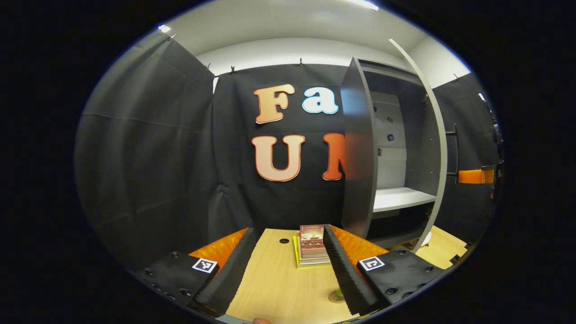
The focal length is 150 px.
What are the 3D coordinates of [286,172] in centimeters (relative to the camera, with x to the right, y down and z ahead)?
(-0.2, 6.3, 90.5)

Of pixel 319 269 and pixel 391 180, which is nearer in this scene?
pixel 319 269

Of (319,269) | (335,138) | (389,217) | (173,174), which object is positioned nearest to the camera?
(319,269)

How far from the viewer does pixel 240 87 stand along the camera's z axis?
3.042ft

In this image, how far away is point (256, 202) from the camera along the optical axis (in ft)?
3.151

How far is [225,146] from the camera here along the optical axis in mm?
932

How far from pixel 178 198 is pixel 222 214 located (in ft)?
1.227

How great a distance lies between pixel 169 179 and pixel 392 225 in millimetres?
1079

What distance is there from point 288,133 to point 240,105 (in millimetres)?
435

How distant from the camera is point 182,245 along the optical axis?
44.3 cm

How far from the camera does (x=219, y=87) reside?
0.893 metres

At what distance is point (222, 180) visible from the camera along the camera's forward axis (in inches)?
35.81

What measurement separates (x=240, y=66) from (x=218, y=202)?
4.087 feet

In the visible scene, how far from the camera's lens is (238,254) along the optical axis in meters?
0.088

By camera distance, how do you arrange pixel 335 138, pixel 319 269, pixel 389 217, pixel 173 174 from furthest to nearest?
pixel 335 138, pixel 389 217, pixel 173 174, pixel 319 269

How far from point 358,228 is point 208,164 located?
915 mm

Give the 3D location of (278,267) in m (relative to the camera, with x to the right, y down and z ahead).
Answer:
(-0.039, 0.508, 0.472)

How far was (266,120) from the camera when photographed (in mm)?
906

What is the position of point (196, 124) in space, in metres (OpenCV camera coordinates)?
(-0.547, -0.268, 0.720)

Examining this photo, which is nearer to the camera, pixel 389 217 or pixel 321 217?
pixel 389 217

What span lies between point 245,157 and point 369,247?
93.6 centimetres

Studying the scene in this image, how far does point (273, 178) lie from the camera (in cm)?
92.4

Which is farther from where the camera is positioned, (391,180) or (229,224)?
(229,224)
